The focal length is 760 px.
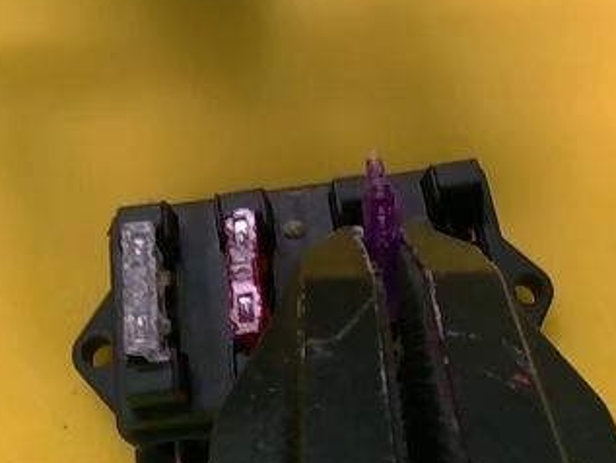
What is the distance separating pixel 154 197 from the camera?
15.2cm

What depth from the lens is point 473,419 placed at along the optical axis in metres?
0.063

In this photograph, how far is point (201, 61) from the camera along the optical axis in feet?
0.543

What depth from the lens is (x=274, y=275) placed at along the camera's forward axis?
129mm

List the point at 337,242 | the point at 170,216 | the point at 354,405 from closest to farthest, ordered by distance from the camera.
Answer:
1. the point at 354,405
2. the point at 337,242
3. the point at 170,216

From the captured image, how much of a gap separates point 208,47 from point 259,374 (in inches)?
4.41

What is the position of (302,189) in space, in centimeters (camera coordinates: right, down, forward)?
(-0.1, -0.8, 13.7)

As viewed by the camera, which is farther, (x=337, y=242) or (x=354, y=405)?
(x=337, y=242)

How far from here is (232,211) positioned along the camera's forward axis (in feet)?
0.423

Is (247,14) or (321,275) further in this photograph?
(247,14)

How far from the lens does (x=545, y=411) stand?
65 millimetres

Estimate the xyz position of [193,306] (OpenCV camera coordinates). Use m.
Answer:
(-0.019, 0.012, 0.126)

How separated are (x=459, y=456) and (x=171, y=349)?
6.5 cm

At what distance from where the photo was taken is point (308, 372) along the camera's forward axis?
0.067m

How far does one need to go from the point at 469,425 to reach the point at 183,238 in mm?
77

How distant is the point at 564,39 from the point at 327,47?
2.04 inches

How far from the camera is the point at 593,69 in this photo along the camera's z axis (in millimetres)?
160

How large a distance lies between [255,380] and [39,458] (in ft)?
0.279

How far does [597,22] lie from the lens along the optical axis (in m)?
0.165

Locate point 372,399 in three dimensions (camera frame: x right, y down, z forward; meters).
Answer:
(0.005, 0.014, 0.065)

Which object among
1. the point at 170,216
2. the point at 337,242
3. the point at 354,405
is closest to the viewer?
the point at 354,405

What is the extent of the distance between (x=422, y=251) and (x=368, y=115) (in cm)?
7.7

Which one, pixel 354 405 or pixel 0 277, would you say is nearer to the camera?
pixel 354 405
